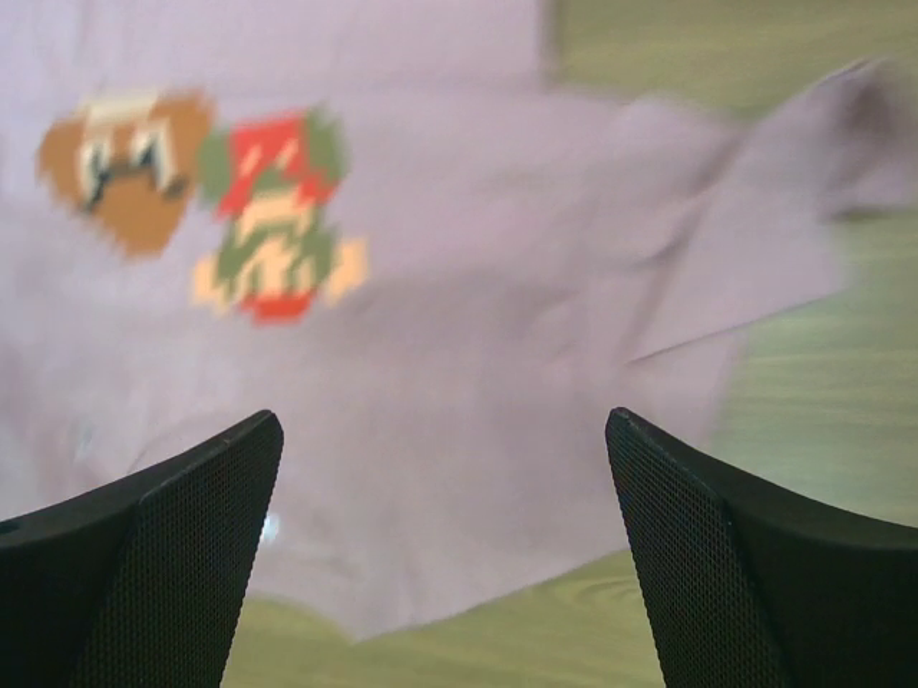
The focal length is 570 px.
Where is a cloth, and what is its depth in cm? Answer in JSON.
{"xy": [555, 257], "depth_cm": 25.7}
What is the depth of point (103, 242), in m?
0.32
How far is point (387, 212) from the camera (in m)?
0.28
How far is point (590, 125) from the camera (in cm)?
24.9
